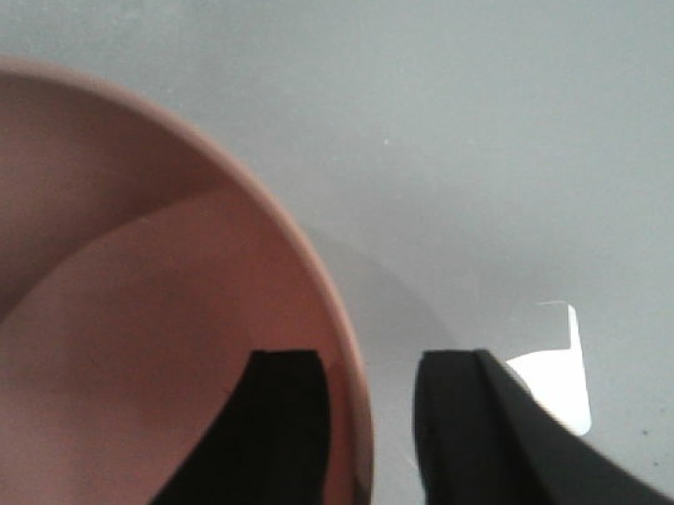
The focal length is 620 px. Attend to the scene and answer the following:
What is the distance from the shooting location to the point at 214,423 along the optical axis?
3.47 inches

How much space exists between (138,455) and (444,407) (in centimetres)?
10.4

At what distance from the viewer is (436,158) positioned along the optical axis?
0.549ft

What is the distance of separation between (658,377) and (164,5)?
0.17 metres

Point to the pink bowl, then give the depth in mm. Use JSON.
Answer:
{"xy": [110, 258], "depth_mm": 161}

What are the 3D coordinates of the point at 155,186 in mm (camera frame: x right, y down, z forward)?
(-43, -16, 149)

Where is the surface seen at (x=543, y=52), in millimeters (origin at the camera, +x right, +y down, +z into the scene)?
(56, -54, 164)

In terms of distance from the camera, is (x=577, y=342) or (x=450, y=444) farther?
(x=577, y=342)

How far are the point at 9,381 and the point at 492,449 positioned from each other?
135 millimetres

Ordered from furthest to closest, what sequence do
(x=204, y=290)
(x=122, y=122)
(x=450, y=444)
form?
(x=204, y=290)
(x=122, y=122)
(x=450, y=444)

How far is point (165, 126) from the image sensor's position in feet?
0.50

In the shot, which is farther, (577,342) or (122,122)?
(577,342)

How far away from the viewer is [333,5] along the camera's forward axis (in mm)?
165

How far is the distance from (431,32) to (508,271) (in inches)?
2.70

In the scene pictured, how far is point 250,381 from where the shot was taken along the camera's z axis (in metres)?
0.10

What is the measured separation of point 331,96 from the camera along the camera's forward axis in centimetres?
16.7

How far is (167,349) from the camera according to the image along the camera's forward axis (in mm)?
163

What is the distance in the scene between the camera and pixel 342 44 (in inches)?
6.53
